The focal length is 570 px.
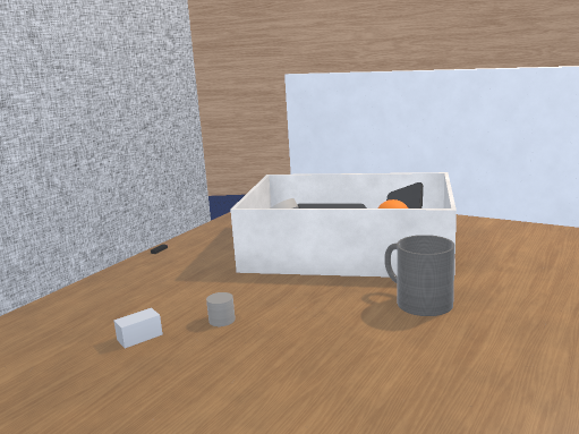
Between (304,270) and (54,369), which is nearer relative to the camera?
(54,369)

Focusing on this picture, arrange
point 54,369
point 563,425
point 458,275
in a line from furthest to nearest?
point 458,275 > point 54,369 > point 563,425

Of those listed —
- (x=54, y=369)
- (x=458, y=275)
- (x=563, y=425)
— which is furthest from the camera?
(x=458, y=275)

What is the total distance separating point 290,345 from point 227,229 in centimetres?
53.7

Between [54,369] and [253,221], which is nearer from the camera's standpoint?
[54,369]

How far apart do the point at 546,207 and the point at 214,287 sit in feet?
2.62

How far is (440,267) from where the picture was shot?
81.2 cm

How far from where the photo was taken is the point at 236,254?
3.354 ft

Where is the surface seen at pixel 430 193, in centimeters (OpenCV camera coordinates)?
(28.8, -4.9, 117.1)

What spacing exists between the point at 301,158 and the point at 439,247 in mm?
795

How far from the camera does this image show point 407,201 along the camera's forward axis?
1064 mm

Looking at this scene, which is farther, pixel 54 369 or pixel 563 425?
pixel 54 369

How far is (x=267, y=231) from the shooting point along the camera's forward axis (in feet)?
3.27

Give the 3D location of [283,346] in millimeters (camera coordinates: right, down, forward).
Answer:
(-8, 176, 777)

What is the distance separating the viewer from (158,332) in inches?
32.39

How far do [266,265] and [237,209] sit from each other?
11.5 cm

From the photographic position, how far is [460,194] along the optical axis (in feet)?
4.59

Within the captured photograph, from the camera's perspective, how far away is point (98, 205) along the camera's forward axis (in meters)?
1.34

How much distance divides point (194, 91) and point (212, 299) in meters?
0.89

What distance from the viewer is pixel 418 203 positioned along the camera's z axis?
40.91 inches

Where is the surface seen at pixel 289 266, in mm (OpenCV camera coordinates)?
(0, 88, 1008)

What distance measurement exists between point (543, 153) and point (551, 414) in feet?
2.64

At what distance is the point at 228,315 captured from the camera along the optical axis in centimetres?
84.0
